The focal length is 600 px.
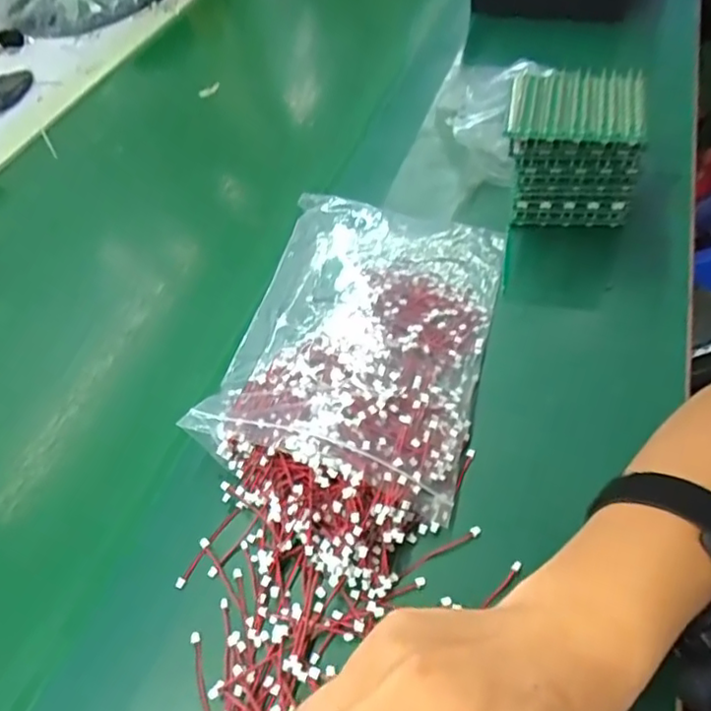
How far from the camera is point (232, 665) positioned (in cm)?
30.1

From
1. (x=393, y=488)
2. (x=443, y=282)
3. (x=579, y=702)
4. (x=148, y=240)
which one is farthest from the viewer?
(x=148, y=240)

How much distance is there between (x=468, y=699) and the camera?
18.8cm

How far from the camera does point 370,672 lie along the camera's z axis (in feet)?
0.679

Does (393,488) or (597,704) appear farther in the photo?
(393,488)

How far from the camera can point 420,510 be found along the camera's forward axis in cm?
34.5

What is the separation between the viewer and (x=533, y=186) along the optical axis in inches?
18.42

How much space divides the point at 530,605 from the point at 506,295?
0.250 meters

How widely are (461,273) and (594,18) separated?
526mm

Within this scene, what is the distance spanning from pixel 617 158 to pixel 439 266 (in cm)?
14.9

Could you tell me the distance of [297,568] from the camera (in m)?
0.331

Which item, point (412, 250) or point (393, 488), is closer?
point (393, 488)

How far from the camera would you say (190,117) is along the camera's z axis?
1.129 metres

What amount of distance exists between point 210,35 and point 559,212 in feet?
2.732

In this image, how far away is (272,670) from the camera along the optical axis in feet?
0.979

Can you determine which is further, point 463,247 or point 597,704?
point 463,247

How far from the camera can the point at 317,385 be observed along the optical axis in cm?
37.1

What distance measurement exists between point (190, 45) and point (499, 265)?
85.2 centimetres

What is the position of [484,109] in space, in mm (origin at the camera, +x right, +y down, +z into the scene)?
(109, -208, 511)

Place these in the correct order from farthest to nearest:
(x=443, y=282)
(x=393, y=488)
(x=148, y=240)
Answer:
(x=148, y=240)
(x=443, y=282)
(x=393, y=488)

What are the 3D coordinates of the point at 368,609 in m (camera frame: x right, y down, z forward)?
(0.007, 0.130, 0.310)

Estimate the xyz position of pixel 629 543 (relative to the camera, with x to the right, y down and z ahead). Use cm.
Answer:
(11.5, 7.8, 25.2)

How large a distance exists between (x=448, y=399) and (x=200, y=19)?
91.8cm
